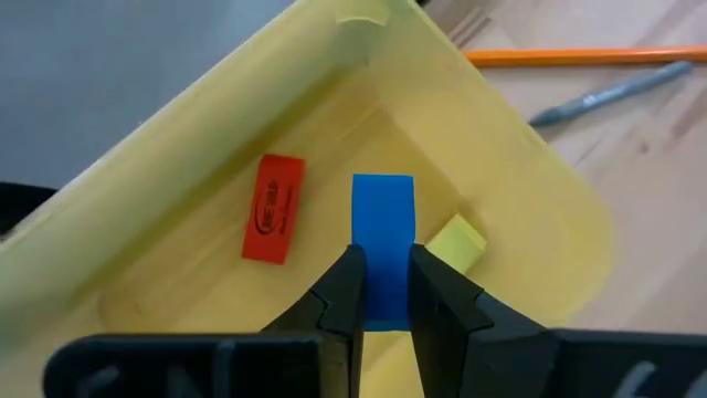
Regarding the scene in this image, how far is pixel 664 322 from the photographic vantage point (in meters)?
0.17

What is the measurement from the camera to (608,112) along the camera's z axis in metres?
0.18

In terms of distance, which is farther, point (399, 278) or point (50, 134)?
point (50, 134)

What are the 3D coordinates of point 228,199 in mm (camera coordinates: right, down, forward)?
(-61, -1, 172)

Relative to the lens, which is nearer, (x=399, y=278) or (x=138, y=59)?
(x=399, y=278)

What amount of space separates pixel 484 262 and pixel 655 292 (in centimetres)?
8.7

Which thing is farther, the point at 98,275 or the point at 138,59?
the point at 138,59

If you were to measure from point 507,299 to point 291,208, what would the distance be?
112 millimetres

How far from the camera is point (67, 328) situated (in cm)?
16.7

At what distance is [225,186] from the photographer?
172 mm

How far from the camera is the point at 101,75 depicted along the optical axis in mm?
188

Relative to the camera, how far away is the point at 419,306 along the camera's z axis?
0.272 ft

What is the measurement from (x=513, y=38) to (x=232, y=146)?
0.15m

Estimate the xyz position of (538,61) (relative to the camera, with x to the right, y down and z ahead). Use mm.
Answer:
(94, -72, 183)

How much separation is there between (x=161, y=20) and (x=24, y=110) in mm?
85

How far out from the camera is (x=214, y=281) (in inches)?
6.56

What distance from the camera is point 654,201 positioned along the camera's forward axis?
17.9 cm

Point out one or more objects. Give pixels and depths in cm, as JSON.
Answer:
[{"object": "blue eraser", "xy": [382, 240], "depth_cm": 9.9}, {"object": "red eraser", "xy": [272, 208], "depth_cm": 16.8}, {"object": "pale yellow eraser", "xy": [457, 240], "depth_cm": 17.1}]
